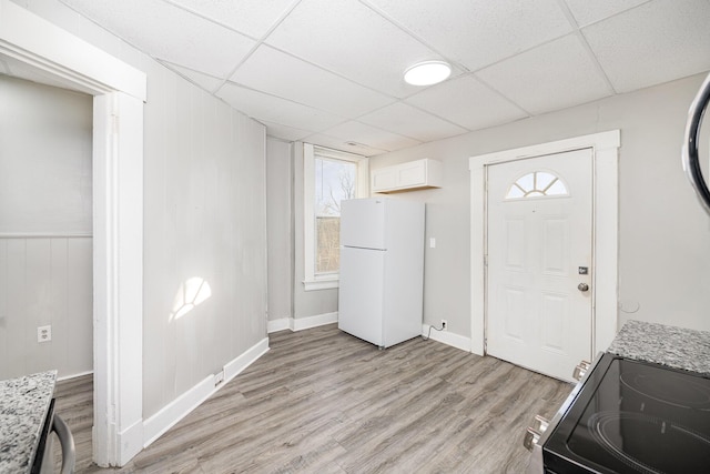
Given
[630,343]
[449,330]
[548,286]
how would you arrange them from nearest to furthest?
[630,343] < [548,286] < [449,330]

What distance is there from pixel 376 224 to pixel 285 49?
1906 mm

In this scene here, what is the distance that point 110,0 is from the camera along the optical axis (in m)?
1.38

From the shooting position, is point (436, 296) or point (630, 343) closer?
point (630, 343)

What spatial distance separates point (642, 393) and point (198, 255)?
7.80 ft

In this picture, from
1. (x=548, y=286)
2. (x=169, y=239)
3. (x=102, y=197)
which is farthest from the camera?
(x=548, y=286)

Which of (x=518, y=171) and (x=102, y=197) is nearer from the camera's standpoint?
(x=102, y=197)

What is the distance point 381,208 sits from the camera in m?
3.26

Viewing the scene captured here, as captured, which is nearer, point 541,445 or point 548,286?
point 541,445

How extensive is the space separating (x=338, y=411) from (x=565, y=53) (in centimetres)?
266

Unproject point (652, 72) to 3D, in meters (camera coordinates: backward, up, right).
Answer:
(-1.97, 1.05, 1.90)

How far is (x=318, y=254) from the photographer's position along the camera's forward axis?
4086 mm

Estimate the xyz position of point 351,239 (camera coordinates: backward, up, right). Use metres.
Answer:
(-3.63, -0.03, -0.05)

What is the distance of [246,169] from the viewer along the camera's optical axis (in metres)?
2.84

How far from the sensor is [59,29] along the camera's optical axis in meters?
1.37

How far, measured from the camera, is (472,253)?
3170 millimetres

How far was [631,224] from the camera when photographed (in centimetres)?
227

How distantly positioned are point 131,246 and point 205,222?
2.05 ft

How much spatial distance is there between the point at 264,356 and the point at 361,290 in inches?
47.2

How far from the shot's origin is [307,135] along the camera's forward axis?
346 cm

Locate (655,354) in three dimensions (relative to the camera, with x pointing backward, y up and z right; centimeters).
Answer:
(-105, -40, 102)

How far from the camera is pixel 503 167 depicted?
2.98 meters

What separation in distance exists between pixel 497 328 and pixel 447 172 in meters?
1.69
